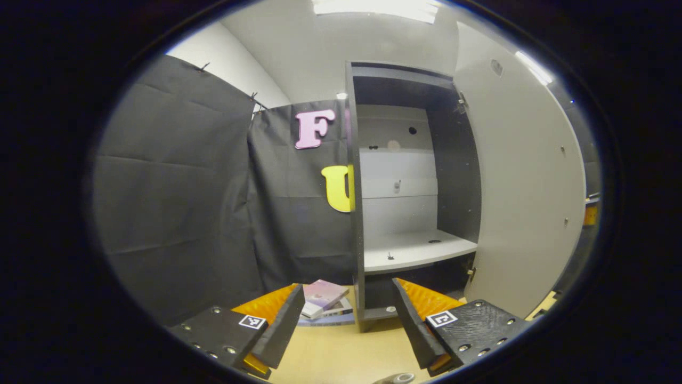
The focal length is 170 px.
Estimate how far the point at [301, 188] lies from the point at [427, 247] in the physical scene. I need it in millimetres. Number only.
750
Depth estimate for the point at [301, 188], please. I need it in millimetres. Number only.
965
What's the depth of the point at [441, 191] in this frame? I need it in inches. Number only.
23.1
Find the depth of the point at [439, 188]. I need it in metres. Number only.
0.599
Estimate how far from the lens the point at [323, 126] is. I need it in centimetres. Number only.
102.3
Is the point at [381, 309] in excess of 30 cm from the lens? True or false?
True
